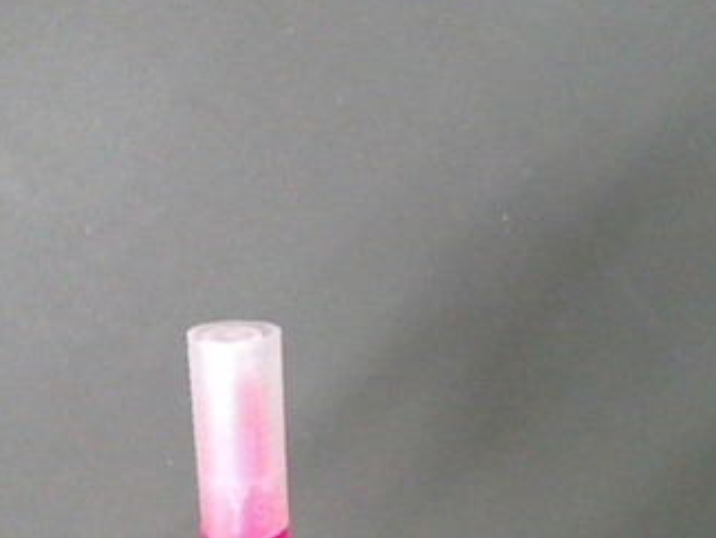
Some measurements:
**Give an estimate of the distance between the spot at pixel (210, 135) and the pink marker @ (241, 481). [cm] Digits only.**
34.7

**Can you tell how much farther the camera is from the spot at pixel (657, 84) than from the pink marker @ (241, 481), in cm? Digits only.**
36.3

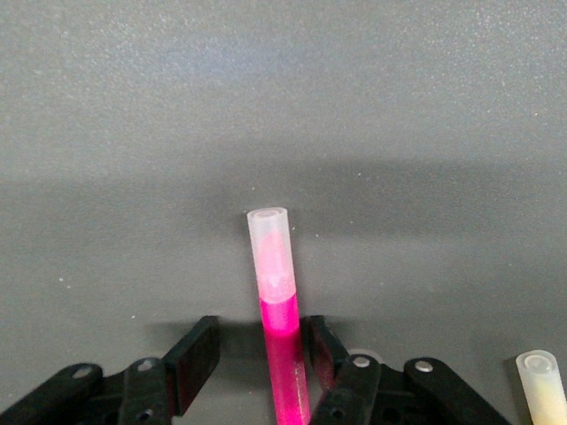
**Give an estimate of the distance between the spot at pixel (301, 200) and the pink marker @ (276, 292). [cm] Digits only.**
3.9

